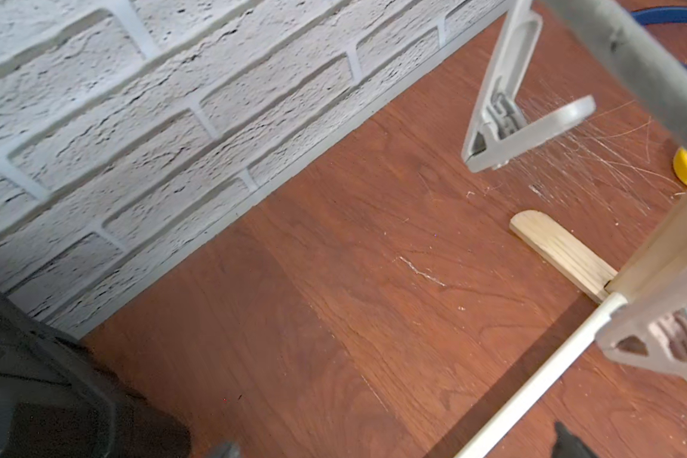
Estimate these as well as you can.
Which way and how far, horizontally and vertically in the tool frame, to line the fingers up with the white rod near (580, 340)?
right 0.144 m, then down 0.137 m
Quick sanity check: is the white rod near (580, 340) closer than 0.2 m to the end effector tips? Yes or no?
no
